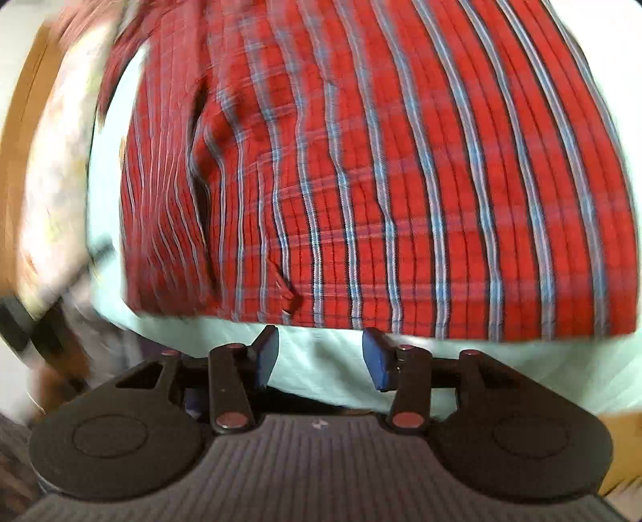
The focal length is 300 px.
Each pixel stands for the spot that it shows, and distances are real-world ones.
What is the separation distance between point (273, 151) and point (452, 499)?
21.1 centimetres

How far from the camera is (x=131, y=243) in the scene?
0.387 m

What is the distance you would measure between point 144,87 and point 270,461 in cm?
51.9

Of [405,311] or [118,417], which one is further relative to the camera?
[405,311]

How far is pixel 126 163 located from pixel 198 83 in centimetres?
24.3

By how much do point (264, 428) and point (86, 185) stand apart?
1048 mm

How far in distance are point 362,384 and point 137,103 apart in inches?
20.21

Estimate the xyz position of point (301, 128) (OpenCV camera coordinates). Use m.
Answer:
(-0.014, -0.089, 0.182)

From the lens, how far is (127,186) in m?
0.387

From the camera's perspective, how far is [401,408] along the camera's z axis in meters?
0.060

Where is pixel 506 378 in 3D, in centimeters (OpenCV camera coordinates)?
(4.8, 3.0, 6.4)

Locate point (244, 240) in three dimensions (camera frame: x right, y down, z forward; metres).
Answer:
(-0.061, -0.018, 0.223)

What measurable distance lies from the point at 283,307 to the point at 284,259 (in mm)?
33

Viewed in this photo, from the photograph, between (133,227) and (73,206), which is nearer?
(133,227)

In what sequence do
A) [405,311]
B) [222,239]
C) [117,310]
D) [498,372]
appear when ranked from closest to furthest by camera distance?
[498,372]
[405,311]
[222,239]
[117,310]

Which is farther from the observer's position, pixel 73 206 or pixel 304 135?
pixel 73 206

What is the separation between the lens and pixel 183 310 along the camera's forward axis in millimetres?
294

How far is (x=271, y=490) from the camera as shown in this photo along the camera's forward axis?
38mm

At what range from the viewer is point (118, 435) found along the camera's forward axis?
0.044 meters

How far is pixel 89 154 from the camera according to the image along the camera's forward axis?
71.7 centimetres

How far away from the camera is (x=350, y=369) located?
174 millimetres

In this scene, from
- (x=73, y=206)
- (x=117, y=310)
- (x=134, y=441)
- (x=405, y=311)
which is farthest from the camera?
(x=73, y=206)

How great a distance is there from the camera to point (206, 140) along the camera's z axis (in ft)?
0.741
